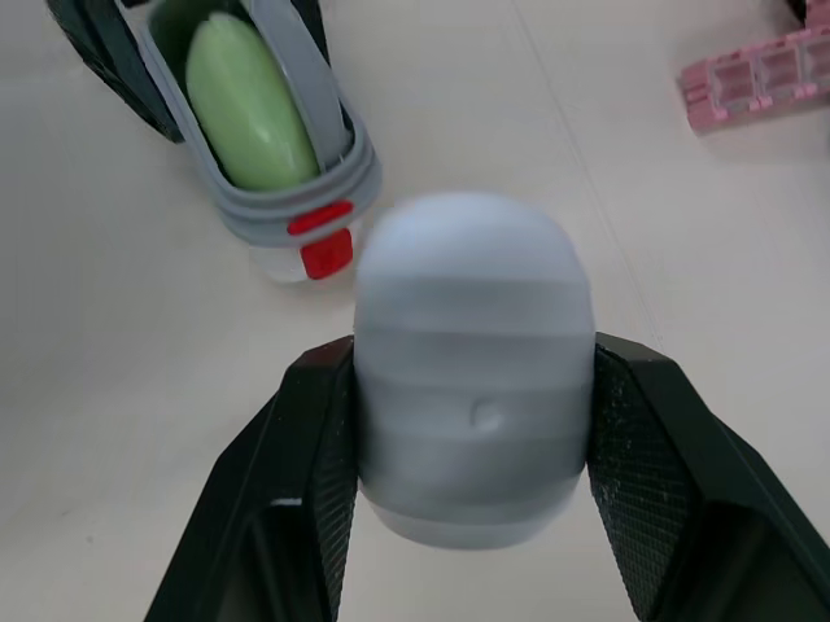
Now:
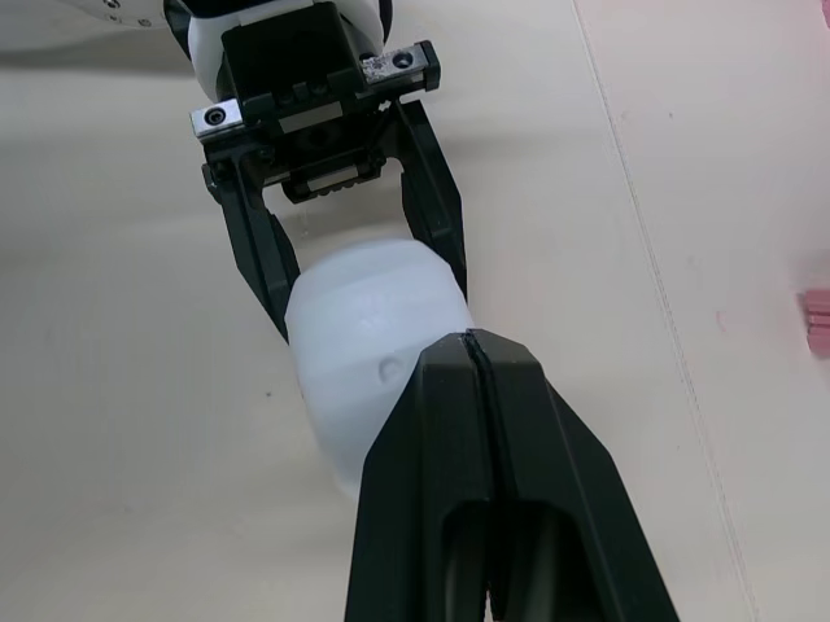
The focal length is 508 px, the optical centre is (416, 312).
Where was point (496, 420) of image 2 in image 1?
on the gripper
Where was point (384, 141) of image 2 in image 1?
out of view
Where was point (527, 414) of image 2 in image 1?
on the gripper
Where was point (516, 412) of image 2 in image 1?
on the gripper
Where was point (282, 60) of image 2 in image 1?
out of view
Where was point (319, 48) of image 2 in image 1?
out of view
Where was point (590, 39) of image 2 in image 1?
out of view
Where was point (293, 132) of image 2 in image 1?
out of view
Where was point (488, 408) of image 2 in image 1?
on the gripper
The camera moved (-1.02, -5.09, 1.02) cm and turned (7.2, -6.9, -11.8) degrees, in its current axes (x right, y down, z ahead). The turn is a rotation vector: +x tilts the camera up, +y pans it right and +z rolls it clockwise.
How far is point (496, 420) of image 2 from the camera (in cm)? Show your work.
Match in image 1: it moves with the camera, so can't triangulate
Estimated depth ≈ 6.5 cm
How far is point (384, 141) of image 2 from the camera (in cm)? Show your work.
Match in image 1: out of view, so can't triangulate
Estimated depth ≈ 17.4 cm
